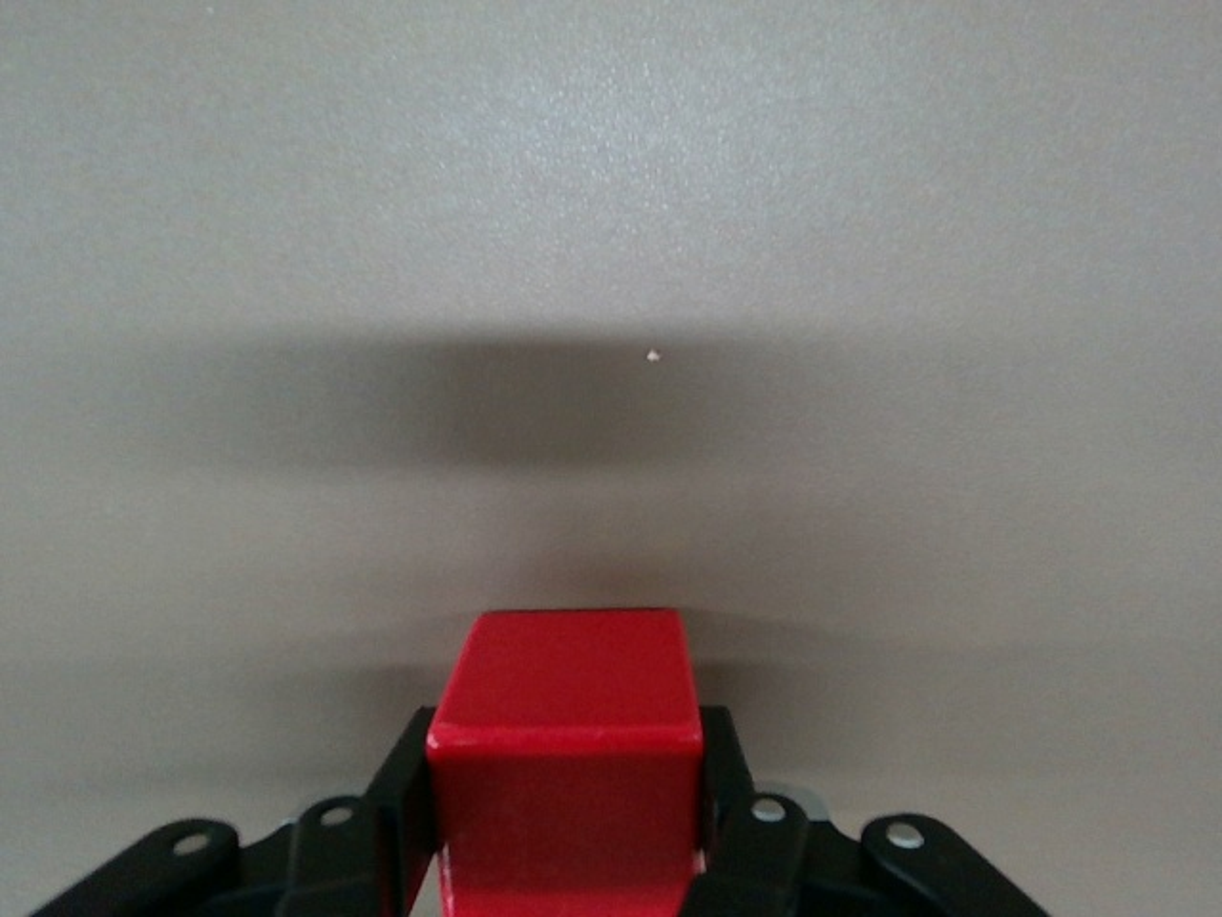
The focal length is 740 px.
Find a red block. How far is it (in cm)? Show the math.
Position in the image: (566, 744)
Edges: (430, 763), (699, 763)
Span in pixels = 699 - 430 = 269 px
True span ≈ 4.7 cm
Depth = focal length · true span / span in pixels = 740 · 4.7 / 269 = 12.9 cm
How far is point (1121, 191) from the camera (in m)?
0.155
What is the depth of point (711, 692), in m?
0.183
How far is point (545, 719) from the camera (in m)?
0.134
